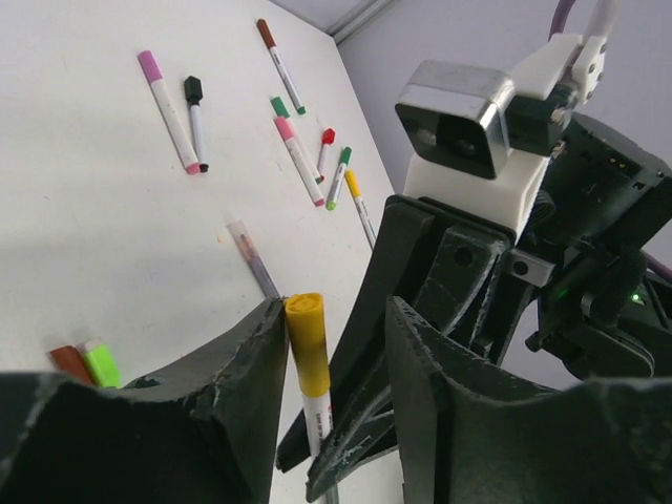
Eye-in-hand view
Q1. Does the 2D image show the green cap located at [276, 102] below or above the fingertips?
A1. above

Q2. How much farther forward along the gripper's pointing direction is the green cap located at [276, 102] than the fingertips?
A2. 0.404 m

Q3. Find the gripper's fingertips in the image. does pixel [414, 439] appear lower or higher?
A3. lower

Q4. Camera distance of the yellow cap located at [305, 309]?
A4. 0.129 m

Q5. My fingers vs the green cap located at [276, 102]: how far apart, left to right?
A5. 0.082 m to the left

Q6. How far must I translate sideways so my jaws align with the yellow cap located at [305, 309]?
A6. 0.010 m to the left

